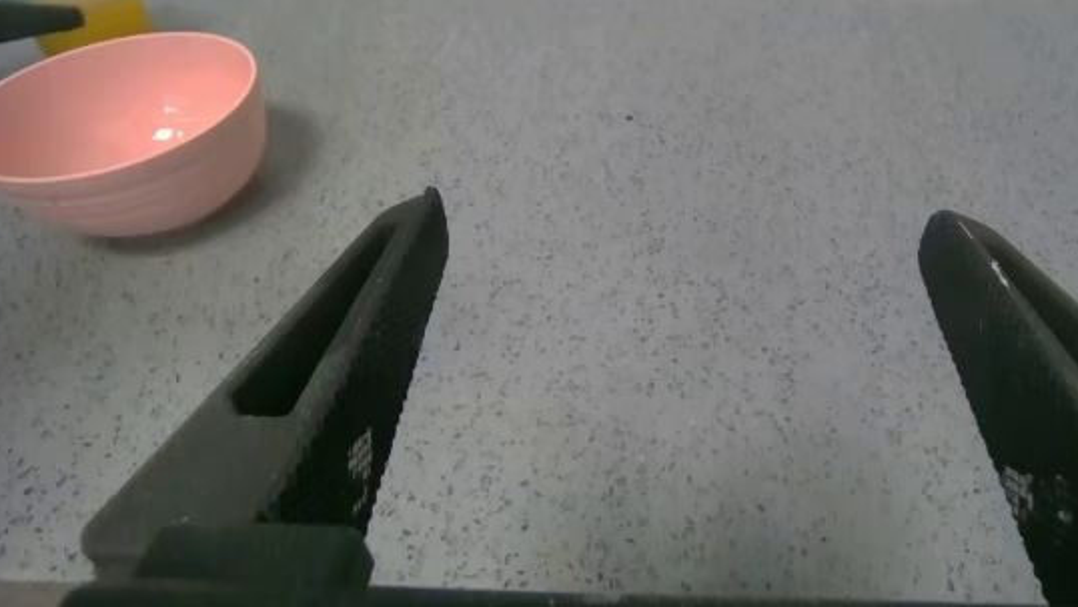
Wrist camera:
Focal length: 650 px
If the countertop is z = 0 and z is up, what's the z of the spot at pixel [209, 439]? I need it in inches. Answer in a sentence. Relative to the countertop, the height of the spot at pixel [209, 439] is 7.6 inches.
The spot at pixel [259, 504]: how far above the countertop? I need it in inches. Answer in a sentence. The spot at pixel [259, 504] is 7.6 inches above the countertop.
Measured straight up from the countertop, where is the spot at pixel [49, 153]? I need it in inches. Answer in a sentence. Relative to the countertop, the height of the spot at pixel [49, 153] is 1.6 inches.
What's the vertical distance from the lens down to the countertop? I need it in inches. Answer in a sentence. The lens's height over the countertop is 10.1 inches.
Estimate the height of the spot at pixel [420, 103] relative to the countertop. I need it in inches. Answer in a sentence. Measured up from the countertop, the spot at pixel [420, 103] is at 0.0 inches.
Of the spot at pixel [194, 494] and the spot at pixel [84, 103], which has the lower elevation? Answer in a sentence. The one that's lower is the spot at pixel [84, 103].
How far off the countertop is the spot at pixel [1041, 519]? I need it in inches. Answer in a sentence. Measured up from the countertop, the spot at pixel [1041, 519] is at 6.7 inches.
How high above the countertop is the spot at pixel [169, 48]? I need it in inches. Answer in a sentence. The spot at pixel [169, 48] is 2.6 inches above the countertop.
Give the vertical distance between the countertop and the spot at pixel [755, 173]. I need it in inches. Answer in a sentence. The spot at pixel [755, 173] is 0.0 inches above the countertop.
